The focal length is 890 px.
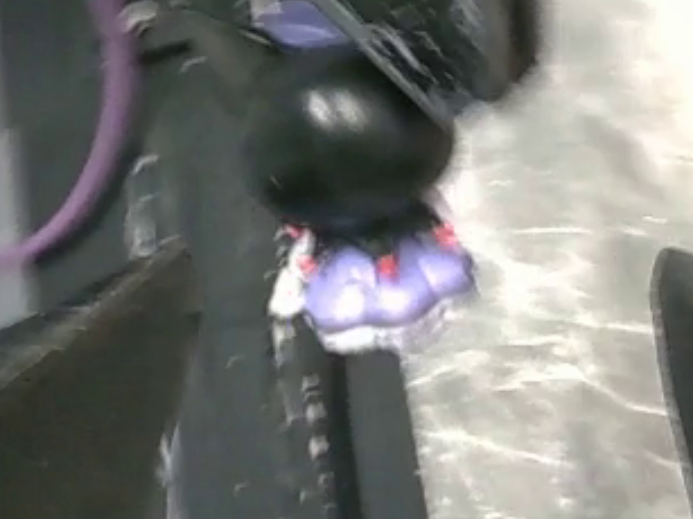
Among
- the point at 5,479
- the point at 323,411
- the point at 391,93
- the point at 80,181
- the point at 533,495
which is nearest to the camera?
the point at 5,479

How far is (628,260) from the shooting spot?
1.088 ft

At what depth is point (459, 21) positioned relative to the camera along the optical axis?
0.12 m

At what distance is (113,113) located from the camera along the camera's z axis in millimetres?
390

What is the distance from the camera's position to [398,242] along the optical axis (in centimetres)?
14.9

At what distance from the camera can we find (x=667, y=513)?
0.32m

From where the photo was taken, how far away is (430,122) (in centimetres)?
13.6

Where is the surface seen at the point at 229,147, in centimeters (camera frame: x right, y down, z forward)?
(-4.9, -4.8, 38.2)

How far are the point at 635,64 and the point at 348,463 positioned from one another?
194mm

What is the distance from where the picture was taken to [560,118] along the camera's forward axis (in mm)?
342

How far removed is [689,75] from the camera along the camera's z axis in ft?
1.07

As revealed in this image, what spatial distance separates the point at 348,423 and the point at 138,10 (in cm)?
20.0

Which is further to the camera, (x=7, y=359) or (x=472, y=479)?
(x=472, y=479)

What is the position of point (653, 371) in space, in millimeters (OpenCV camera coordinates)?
(115, 42, 327)

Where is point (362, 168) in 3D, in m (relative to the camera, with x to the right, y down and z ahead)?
(0.003, -0.014, 0.136)

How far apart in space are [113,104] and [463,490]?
21.6 cm

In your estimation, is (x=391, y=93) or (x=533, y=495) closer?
(x=391, y=93)

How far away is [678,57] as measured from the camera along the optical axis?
0.33 metres

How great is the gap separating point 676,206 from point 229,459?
203 millimetres

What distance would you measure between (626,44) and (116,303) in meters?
0.27

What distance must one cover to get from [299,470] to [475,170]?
0.14 metres

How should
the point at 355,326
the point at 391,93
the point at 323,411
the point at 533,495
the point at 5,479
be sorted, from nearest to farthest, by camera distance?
the point at 5,479, the point at 391,93, the point at 355,326, the point at 533,495, the point at 323,411

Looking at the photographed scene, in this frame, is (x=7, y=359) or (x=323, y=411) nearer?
(x=7, y=359)
